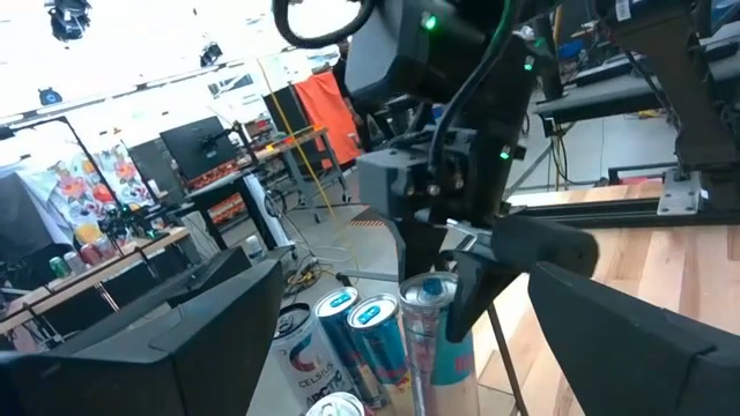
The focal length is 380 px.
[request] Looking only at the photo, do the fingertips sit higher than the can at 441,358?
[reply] Yes.
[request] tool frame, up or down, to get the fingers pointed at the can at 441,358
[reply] Go down.
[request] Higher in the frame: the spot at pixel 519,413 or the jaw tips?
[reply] The jaw tips are higher in the frame.
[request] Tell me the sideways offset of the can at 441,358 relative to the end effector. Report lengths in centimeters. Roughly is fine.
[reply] About 4 cm right, I think.
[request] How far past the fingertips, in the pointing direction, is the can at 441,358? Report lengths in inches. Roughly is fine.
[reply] I'd say 5 in.
